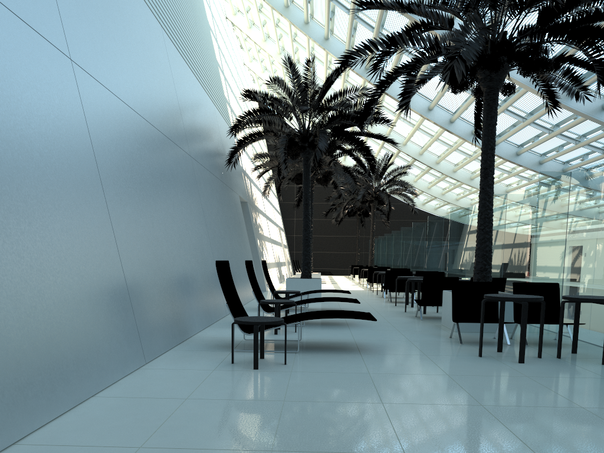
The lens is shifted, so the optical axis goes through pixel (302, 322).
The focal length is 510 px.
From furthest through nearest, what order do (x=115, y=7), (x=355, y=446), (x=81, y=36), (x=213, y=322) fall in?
(x=213, y=322) > (x=115, y=7) > (x=81, y=36) > (x=355, y=446)

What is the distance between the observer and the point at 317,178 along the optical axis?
19705 millimetres

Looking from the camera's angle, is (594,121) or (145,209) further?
(594,121)

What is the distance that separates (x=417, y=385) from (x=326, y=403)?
1.12 m

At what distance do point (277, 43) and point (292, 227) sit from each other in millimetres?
15950

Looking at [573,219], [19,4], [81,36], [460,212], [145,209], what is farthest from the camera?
[460,212]

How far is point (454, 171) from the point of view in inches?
1017

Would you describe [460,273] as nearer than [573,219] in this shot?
No

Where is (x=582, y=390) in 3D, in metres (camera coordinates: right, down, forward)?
(2.62, 0.64, 4.80)

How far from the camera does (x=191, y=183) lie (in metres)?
9.92

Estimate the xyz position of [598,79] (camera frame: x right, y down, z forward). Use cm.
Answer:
(422, -345, 731)

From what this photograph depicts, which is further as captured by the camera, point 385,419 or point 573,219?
point 573,219

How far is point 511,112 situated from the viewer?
17.0 m

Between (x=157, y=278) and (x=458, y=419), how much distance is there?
4.35 meters

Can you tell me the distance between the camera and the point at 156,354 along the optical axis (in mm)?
6073

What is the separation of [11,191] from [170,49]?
26.6 ft

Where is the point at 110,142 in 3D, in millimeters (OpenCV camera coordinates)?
(-2232, -2096, 5997)

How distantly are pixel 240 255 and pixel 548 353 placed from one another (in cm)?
936

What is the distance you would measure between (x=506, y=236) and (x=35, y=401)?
1009 centimetres

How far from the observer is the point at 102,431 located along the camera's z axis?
349 cm

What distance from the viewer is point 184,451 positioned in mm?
3153

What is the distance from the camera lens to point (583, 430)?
3.66 metres

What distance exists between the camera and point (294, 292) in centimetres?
1068
